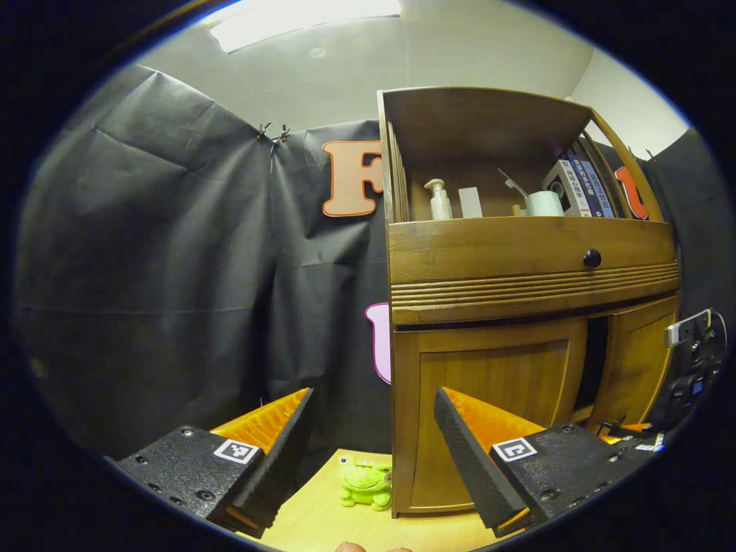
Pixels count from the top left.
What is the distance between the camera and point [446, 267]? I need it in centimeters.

28.5 cm

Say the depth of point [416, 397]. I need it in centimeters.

27.9 cm

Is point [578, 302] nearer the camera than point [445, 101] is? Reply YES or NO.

YES

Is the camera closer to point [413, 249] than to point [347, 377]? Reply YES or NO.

YES

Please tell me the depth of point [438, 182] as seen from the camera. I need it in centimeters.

53.7 cm

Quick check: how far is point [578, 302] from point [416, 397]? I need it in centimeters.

26.0 cm

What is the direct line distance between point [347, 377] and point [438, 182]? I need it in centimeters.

64.5 cm

